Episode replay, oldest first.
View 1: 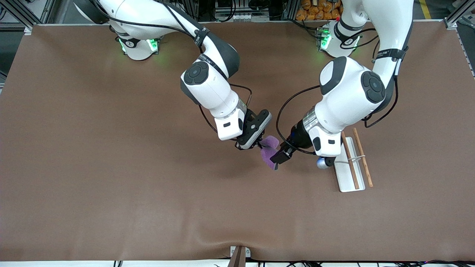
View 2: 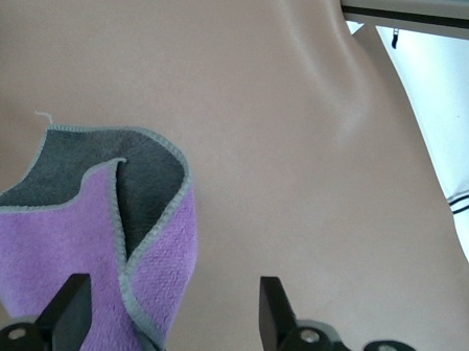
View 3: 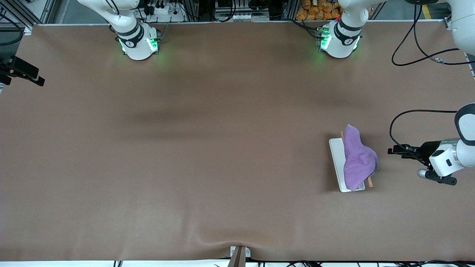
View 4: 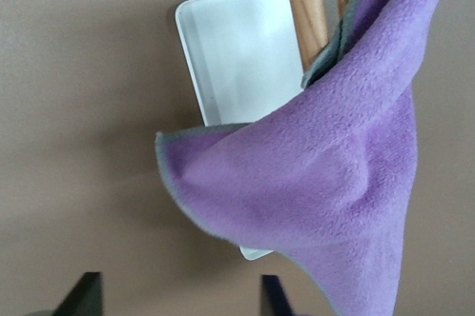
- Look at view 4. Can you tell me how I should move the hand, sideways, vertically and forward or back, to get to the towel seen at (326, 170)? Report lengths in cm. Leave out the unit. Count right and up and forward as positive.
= [7.4, 5.6, 3.6]
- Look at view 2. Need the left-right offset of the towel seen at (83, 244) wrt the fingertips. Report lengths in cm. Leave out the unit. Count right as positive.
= -4.3
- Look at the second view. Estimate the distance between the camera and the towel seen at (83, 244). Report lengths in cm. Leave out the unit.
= 18.2
